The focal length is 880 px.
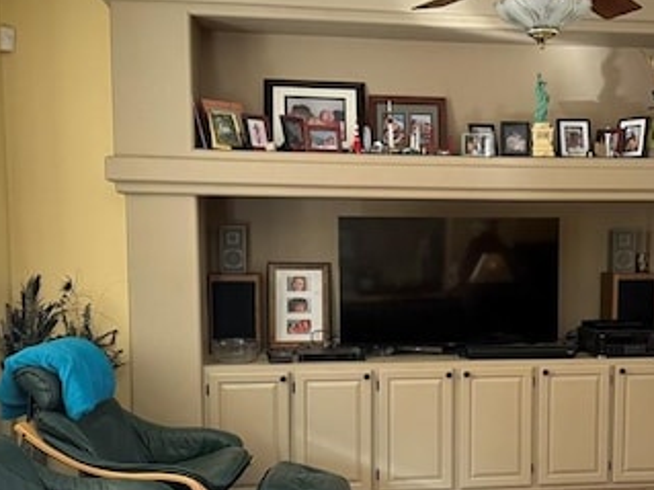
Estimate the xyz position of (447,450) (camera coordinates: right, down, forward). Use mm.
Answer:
(660, 1125, 4730)

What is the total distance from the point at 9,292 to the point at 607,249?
3.40 meters

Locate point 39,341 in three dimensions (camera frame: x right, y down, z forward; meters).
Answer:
(-1.38, 0.48, 4.49)

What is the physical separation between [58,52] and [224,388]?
1.89 m

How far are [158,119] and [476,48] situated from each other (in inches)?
72.5

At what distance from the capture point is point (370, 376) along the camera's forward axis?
472cm

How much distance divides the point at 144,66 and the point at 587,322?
2.81m

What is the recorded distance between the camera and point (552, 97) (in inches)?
204

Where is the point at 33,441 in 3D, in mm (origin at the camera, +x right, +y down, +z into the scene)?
(-1157, 792, 3648)

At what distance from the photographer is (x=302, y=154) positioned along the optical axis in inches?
185

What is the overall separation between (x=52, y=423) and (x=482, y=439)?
2.24m

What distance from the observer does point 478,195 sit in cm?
475

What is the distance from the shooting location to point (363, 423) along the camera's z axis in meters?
4.71

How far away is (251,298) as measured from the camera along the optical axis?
5030 mm

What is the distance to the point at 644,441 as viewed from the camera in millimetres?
4765

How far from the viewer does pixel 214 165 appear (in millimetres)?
4672

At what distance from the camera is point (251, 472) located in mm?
4730

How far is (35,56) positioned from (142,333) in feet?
4.84
